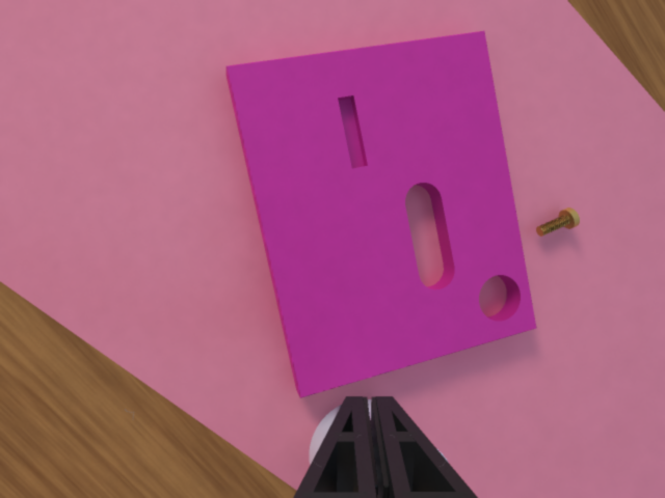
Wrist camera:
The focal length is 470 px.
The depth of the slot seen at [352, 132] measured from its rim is 5mm.
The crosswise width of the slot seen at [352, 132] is 8mm.
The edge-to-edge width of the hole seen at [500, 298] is 24mm.
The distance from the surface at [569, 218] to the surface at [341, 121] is 137mm.
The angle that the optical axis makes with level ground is 77°.
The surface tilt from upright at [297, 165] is 90°.
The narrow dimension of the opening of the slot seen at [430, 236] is 20mm.
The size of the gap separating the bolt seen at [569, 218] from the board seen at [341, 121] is 16mm.
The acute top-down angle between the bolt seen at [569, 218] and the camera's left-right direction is 22°.
